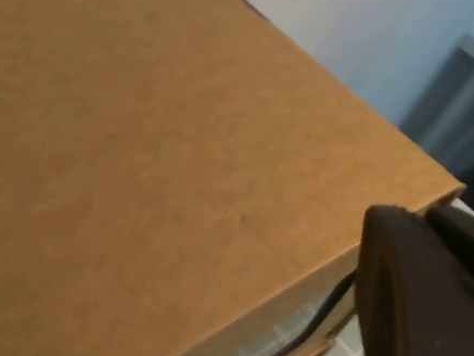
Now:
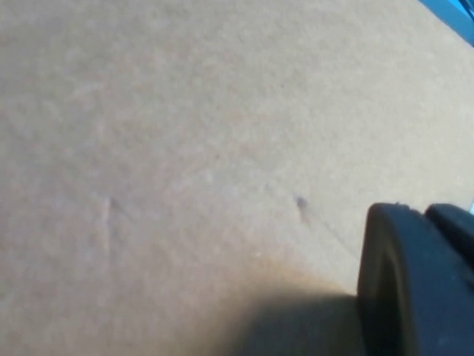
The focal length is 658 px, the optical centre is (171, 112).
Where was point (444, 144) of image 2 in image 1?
out of view
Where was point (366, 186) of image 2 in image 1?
hidden
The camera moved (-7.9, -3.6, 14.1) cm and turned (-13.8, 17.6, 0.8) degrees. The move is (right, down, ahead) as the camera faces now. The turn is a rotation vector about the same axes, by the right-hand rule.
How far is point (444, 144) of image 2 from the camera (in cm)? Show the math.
In image 1: out of view, so can't triangulate
Depth by eye: about 36.8 cm
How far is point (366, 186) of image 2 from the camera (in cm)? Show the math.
In image 1: hidden, so can't triangulate
Depth by eye: about 31.8 cm
